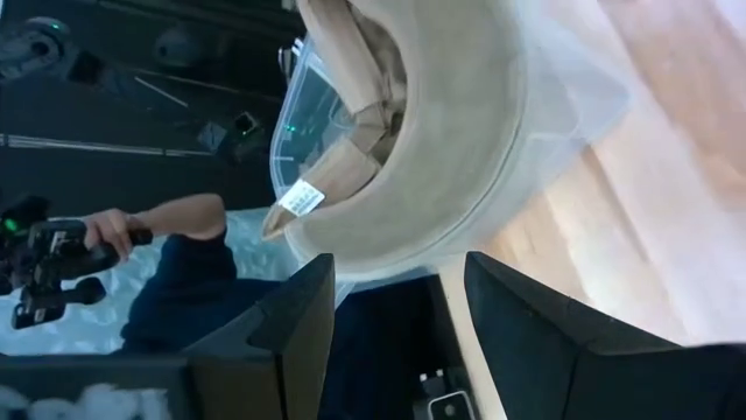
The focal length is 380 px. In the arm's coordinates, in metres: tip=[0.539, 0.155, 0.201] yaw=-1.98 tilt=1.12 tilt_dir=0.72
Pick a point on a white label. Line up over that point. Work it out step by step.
White label: pixel (301, 200)
Spot straight below the gripper: (717, 252)
Offset right in the image ≈ -0.151 m
Offset up in the image ≈ 0.031 m
Image right, in the arm's axes = (cos(yaw), sin(yaw)) = (cos(-1.98), sin(-1.98)) = (-0.398, -0.917)
Image up, in the arm's axes = (-sin(yaw), cos(yaw)) = (0.917, -0.398)
Move = offset right × image right + offset up × image up = -0.151 × (-0.398, -0.917) + 0.031 × (0.917, -0.398) = (0.089, 0.126) m
Goal = tip + move = (0.539, 0.155) + (0.089, 0.126) = (0.628, 0.281) m
Length of the move = √(0.089² + 0.126²) = 0.154 m
Already lined up (within 0.02 m)? 0.154 ≥ 0.02, so no
